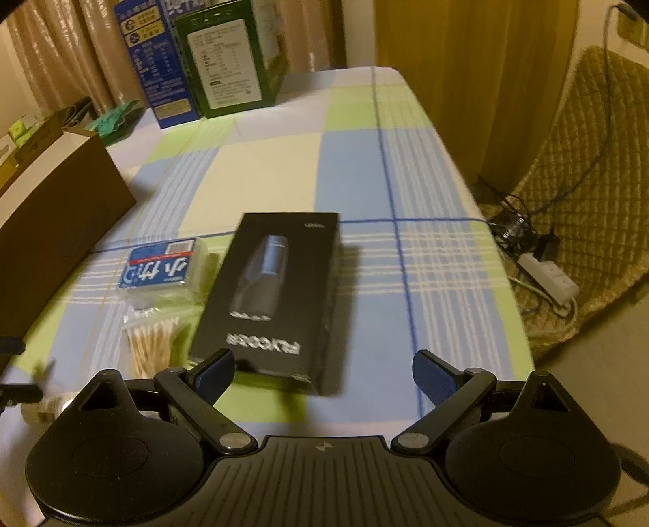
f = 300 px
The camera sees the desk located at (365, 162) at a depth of 340 millimetres.
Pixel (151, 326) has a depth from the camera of 223 millimetres.
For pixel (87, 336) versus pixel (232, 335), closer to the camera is pixel (232, 335).
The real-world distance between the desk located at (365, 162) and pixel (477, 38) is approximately 503 millimetres.
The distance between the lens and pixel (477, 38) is 449 millimetres.
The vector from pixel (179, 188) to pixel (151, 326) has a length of 214 millimetres.
